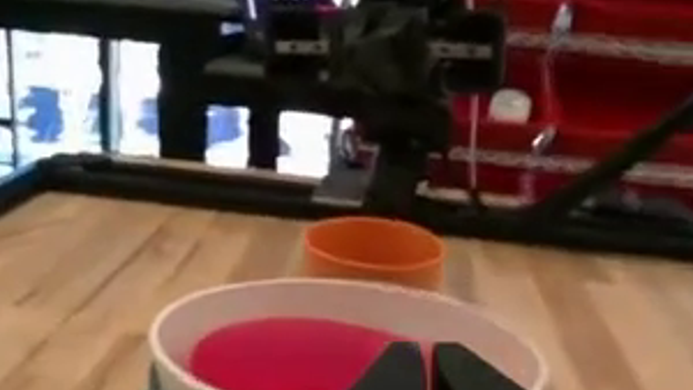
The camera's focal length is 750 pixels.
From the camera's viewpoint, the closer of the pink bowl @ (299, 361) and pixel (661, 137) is the pink bowl @ (299, 361).
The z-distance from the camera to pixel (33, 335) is 49.5 cm.
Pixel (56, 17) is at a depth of 112.2 cm.
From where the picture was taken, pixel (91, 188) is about 80.1 cm away.
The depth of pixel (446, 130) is 72.6 cm.
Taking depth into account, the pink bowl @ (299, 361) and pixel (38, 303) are 30.4 cm apart.
